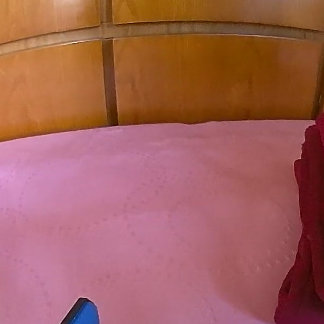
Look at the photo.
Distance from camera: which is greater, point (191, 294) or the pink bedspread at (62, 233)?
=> The pink bedspread at (62, 233) is the farther one.
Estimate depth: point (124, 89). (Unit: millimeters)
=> It's 535 millimeters away.
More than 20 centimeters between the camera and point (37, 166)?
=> Yes
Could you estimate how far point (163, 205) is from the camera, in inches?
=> I'd say 12.0 inches.
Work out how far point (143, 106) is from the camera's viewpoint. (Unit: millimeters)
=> I'd estimate 551 millimeters.
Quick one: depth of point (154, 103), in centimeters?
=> It's roughly 55.2 centimeters from the lens.
